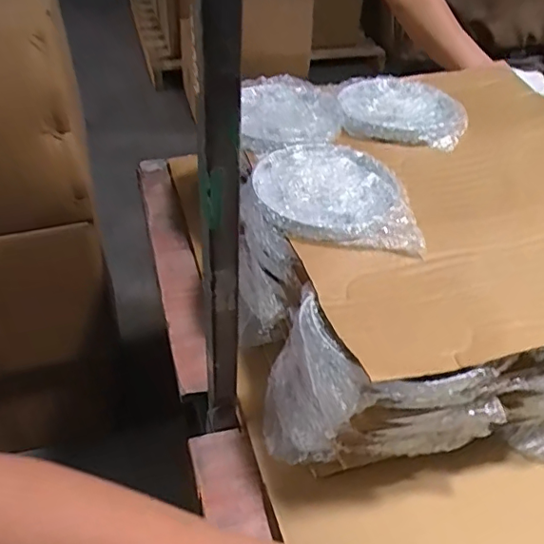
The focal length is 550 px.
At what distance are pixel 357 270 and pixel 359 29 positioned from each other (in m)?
2.07

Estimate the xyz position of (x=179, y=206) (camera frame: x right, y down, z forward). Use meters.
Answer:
(-0.116, -0.082, 0.695)

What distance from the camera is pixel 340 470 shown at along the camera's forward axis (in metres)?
0.46

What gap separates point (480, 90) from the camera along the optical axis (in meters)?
0.68

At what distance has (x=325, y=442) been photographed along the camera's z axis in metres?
0.44

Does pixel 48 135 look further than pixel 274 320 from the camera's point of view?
Yes

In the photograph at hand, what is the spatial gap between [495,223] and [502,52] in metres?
0.61

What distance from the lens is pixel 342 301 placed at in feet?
1.42

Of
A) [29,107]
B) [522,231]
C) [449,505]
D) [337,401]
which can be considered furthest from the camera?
[29,107]

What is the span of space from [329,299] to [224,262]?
10.8 centimetres

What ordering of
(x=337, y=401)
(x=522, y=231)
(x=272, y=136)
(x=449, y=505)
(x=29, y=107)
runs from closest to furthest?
(x=337, y=401), (x=449, y=505), (x=522, y=231), (x=272, y=136), (x=29, y=107)

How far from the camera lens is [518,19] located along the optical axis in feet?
2.99

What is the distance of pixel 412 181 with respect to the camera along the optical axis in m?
0.56

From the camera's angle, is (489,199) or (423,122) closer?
(489,199)

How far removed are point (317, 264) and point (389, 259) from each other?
0.06 metres

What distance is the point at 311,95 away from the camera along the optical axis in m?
0.64

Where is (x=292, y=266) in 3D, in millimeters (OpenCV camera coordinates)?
(18, -5, 481)

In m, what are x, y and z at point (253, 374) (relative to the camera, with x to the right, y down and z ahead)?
(-0.018, 0.098, 0.530)

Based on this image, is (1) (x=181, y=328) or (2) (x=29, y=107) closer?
(1) (x=181, y=328)

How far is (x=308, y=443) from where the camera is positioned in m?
0.45

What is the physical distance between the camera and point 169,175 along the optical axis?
2.512 feet

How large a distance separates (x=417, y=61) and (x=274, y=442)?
0.79 meters

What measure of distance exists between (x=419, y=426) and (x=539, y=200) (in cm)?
26.4
